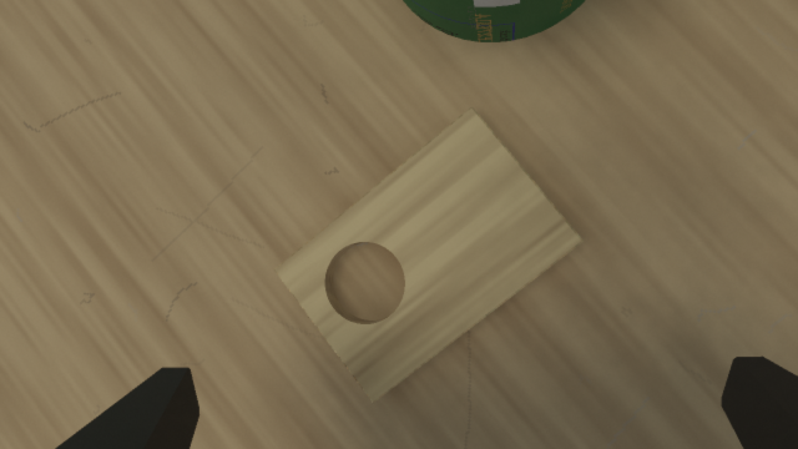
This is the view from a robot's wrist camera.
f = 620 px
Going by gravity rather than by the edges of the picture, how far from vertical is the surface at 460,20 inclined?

2°

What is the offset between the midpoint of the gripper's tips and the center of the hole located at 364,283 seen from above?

4 cm

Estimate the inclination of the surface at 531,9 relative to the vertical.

2°

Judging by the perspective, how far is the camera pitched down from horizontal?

80°

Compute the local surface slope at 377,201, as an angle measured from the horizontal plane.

0°

